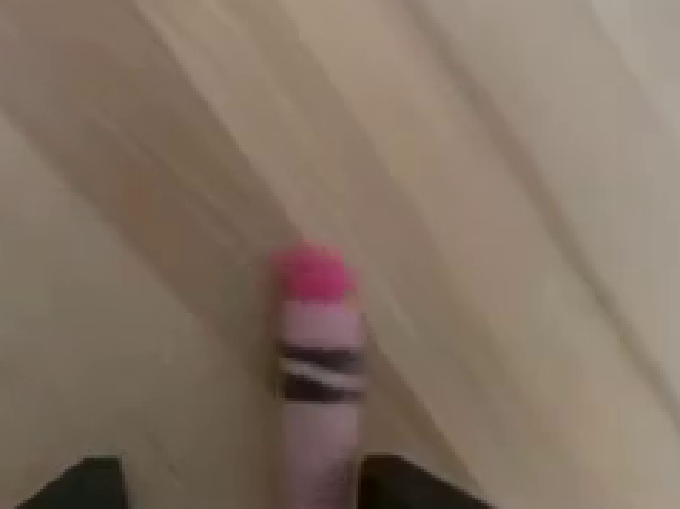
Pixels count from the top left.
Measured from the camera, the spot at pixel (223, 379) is 9.7 cm away.
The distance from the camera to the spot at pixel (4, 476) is 9.0 cm.
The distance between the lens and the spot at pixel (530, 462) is 10.8 cm.
